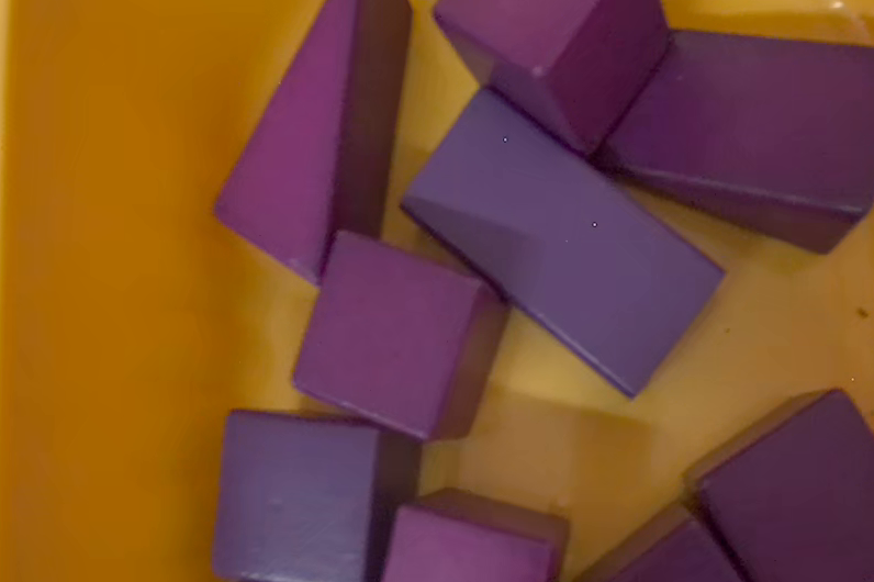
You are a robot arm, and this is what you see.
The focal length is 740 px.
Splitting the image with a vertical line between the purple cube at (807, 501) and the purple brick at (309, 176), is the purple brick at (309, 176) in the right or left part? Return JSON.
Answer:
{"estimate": "left"}
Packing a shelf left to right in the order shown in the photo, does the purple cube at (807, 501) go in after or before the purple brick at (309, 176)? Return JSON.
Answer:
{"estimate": "after"}
